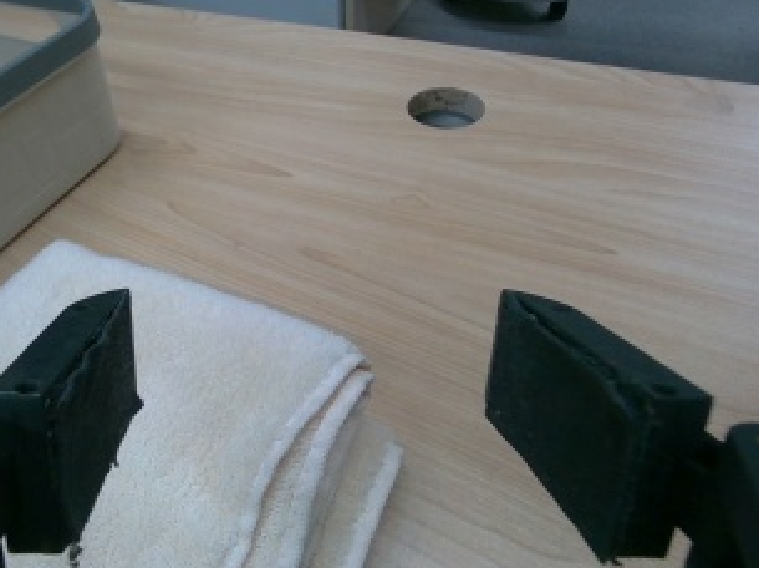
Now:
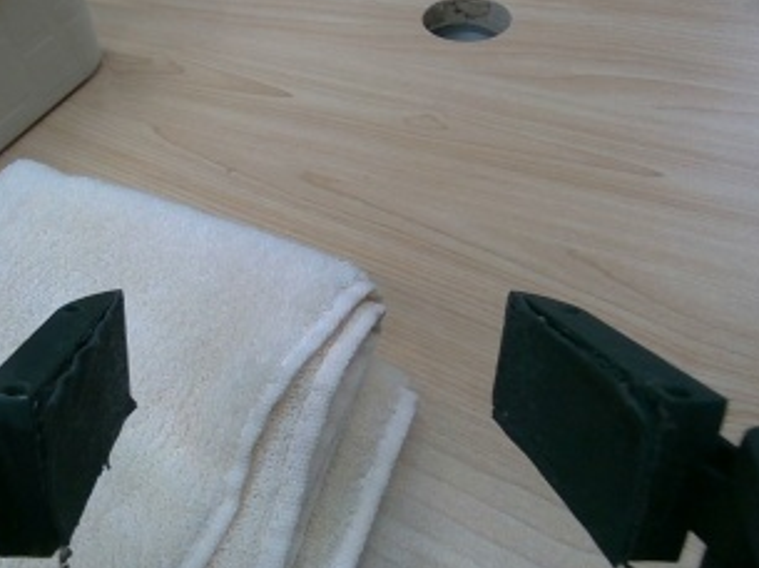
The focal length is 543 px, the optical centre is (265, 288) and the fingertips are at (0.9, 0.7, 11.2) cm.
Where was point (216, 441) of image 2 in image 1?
[232, 490]
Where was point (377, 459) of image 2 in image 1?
[367, 506]
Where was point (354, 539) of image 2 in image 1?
out of view
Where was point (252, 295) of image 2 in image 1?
[261, 365]
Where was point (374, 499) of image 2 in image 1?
[365, 541]
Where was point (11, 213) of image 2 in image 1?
[54, 290]
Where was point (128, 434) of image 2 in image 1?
[156, 483]
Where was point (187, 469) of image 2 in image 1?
[207, 514]
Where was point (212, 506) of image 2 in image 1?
[229, 547]
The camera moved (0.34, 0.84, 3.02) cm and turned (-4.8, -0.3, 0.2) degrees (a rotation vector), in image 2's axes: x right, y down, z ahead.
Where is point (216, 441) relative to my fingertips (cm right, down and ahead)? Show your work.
In image 1: (232, 490)
Lens distortion: small
Without the rotation = (232, 490) rotated by (4.8, 0.3, -0.2) degrees = (236, 440)
Disparity in x = 236 − 216 = 20 px
Pixels from centre = 236 − 265 = -29 px
Depth = (focal length × move right − pixels from centre × move ahead) ÷ disparity = (543 × 0.34 − (-29) × 3.02) ÷ 20 = (184.62 − (-87.58)) ÷ 20 = 272.2 ÷ 20 = 13.6 cm
Right of the camera = (x − centre x) × depth ÷ focal length = (216 − 265) × 13.6 ÷ 543 = -1.2 cm
Down from the camera = (y − centre y) × depth ÷ focal length = (441 − 288) × 13.6 ÷ 543 = 3.8 cm
From the fingertips = (right, down, depth) − fingertips = (-1.2, 3.8, 13.6) − (0.9, 0.7, 11.2) = (-2.1, 3.1, 2.4) cm
Between the fingers? no
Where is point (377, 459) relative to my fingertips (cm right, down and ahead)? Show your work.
In image 1: (367, 506)
Lens distortion: small
Without the rotation = (367, 506) rotated by (4.8, 0.3, -0.2) degrees = (368, 455)
Disparity in x = 368 − 377 = -9 px, too small to triangulate
Depth ≈ 14.6 cm
Right of the camera = (x − centre x) × depth ÷ focal length = (377 − 265) × 14.6 ÷ 543 = 3.0 cm
Down from the camera = (y − centre y) × depth ÷ focal length = (459 − 288) × 14.6 ÷ 543 = 4.6 cm
From the fingertips = (right, down, depth) − fingertips = (3.0, 4.6, 14.6) − (0.9, 0.7, 11.2) = (2.1, 3.9, 3.4) cm
Between the fingers? no
